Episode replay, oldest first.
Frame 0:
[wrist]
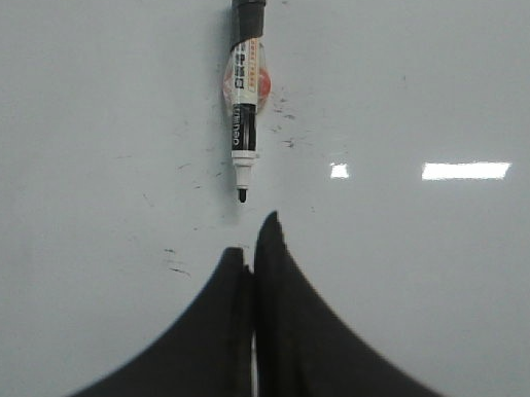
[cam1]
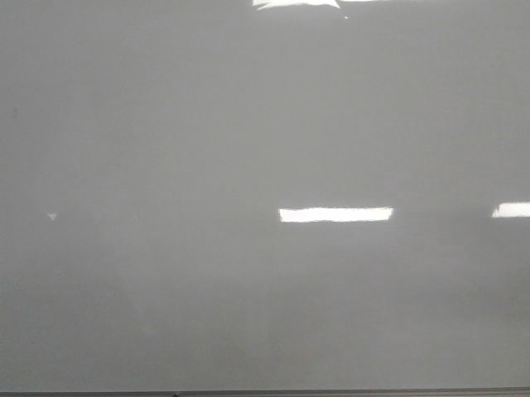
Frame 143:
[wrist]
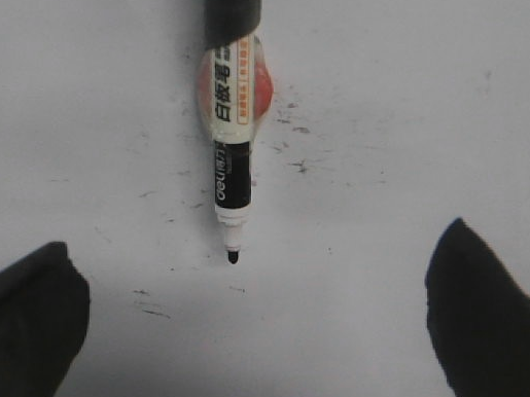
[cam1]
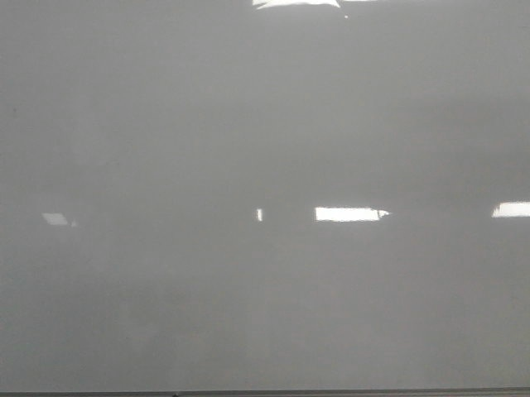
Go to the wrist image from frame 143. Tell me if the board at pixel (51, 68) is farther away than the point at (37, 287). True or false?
true
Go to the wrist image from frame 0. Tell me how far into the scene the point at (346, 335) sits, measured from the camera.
Maybe 8.5 cm.
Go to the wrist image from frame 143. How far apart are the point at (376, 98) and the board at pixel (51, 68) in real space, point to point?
13.2 cm
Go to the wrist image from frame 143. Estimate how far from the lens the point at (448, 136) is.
That's 20.8 cm.
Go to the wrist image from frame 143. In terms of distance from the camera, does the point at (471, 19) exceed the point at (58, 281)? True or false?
true
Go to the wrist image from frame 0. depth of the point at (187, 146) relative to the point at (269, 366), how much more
The point at (187, 146) sits 22.6 cm further back.
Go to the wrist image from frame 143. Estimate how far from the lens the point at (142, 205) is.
Depth: 22.8 cm.
